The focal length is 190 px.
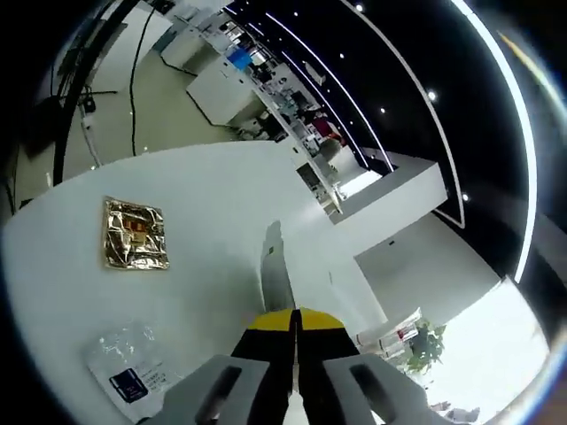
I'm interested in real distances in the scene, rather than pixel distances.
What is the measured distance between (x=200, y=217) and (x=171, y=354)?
0.505ft

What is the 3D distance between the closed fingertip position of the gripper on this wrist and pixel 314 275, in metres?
0.30

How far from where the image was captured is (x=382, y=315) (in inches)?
43.47

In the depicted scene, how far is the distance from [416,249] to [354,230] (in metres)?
1.33

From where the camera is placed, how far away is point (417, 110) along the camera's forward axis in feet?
6.87

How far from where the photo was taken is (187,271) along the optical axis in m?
0.15

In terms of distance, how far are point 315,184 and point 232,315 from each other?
10.519 ft

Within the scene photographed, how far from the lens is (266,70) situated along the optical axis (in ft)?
12.05

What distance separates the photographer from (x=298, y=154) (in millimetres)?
2121

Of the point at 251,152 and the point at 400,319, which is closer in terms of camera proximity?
the point at 400,319

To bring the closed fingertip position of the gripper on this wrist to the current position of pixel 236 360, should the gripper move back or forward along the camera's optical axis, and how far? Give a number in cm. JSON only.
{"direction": "back", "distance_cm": 6.8}

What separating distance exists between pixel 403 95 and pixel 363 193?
76.50 inches

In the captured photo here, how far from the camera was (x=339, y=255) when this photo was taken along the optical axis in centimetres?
77.1

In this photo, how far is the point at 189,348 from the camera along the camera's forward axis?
0.11 metres

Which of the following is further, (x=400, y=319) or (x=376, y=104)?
(x=376, y=104)

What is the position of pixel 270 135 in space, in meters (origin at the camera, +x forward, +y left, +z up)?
(2.816, 0.349, 1.471)

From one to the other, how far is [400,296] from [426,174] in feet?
6.19

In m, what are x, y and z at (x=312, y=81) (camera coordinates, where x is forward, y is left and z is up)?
(4.318, -0.602, 4.245)

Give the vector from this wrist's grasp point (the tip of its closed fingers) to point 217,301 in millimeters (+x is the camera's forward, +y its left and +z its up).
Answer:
(38, 70, -25)

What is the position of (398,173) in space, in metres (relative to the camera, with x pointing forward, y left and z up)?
(2.643, -1.744, 0.831)

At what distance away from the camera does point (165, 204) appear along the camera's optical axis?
0.16 m

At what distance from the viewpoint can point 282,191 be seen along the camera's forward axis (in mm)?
536

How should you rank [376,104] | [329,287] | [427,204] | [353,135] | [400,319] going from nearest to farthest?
1. [400,319]
2. [329,287]
3. [427,204]
4. [376,104]
5. [353,135]

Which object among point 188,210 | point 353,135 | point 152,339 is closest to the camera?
point 152,339

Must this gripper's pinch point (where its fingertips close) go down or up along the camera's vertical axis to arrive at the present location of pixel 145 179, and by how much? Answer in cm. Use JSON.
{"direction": "up", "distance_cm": 9.8}

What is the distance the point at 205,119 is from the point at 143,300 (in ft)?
8.43

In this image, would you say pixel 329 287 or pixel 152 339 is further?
pixel 329 287
